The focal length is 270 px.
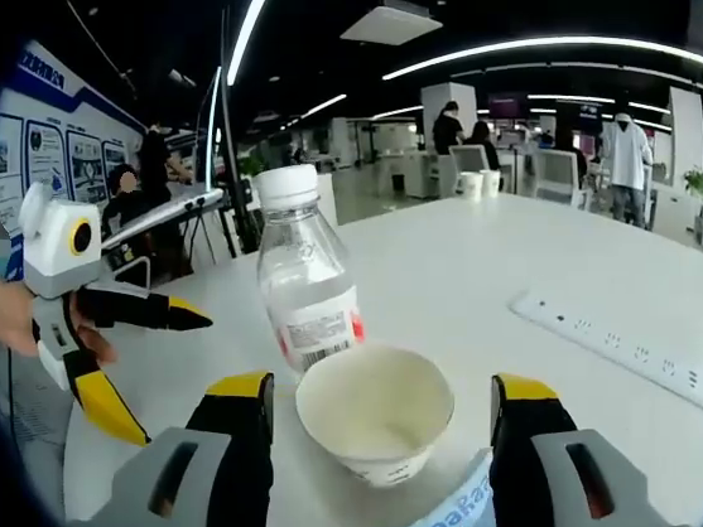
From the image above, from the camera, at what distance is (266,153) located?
459.7 cm

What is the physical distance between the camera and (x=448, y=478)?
12.0 cm

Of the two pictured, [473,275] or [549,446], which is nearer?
[549,446]

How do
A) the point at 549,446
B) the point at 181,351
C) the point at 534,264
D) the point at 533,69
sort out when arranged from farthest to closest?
1. the point at 533,69
2. the point at 534,264
3. the point at 181,351
4. the point at 549,446

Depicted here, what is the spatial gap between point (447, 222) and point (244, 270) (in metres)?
0.442

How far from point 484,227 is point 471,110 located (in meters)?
5.323

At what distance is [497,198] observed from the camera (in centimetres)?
73.2

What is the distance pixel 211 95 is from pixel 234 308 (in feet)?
1.317

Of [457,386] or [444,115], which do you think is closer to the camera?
[457,386]

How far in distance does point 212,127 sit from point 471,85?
5.956m

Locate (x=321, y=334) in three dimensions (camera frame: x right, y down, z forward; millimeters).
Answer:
(-17, 38, 140)

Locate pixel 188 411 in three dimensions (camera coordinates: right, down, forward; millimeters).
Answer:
(-158, 138, 188)

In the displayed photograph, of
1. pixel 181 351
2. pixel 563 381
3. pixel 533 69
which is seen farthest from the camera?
pixel 533 69

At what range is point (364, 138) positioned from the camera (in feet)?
15.935

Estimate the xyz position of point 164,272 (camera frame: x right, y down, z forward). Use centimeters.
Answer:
(-120.4, 6.3, 140.2)

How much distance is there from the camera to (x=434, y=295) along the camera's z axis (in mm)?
318

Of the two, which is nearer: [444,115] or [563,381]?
[563,381]

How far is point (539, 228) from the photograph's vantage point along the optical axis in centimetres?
47.1

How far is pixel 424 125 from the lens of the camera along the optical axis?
4.813 metres

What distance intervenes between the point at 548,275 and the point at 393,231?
32.6 cm

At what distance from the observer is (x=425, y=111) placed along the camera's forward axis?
15.435 ft

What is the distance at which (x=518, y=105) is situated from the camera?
2235 millimetres

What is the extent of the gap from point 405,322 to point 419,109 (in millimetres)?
5869
